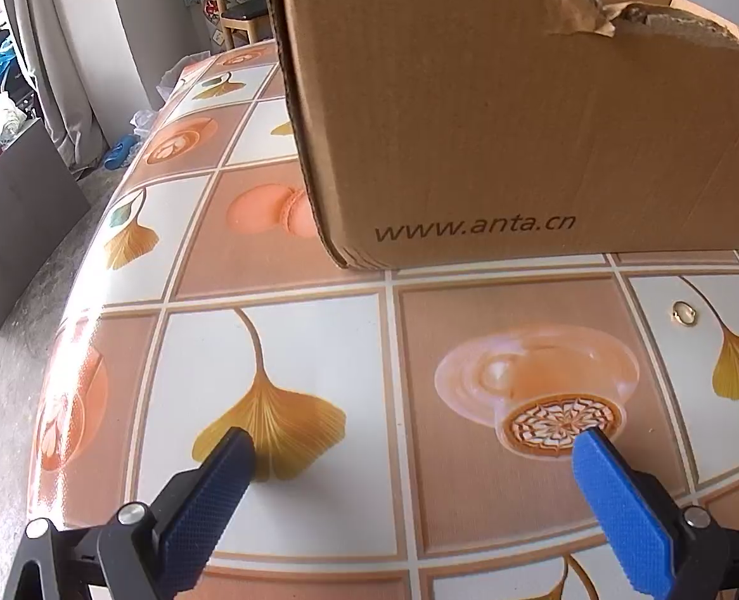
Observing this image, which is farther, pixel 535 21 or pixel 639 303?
pixel 639 303

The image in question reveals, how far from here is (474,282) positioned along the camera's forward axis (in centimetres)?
14.5

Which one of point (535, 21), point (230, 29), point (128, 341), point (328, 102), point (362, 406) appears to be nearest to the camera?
point (535, 21)

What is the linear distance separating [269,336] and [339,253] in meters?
0.040

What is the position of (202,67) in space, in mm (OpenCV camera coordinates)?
(-211, -286, 386)

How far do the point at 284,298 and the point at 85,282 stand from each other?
125 mm

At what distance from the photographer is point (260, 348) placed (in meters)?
0.136

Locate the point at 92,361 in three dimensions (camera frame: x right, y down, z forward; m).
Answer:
(-0.124, 0.024, 0.139)

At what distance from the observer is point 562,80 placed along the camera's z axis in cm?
8.4

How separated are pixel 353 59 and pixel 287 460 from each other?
113 millimetres

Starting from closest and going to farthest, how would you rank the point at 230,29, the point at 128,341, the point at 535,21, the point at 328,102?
the point at 535,21
the point at 328,102
the point at 128,341
the point at 230,29

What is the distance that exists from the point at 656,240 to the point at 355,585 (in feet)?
0.588

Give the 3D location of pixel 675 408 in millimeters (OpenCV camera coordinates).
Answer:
(109, 38, 104)

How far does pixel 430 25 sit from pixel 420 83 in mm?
17

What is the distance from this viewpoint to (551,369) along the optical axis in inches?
4.73

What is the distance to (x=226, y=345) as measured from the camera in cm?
13.8

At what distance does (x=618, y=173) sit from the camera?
0.111 metres

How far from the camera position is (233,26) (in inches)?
37.87

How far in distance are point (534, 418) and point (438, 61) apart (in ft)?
0.353

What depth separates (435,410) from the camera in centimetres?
11.7

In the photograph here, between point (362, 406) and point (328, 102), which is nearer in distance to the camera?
point (328, 102)

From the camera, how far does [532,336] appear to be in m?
0.128

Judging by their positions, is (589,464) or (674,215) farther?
(674,215)
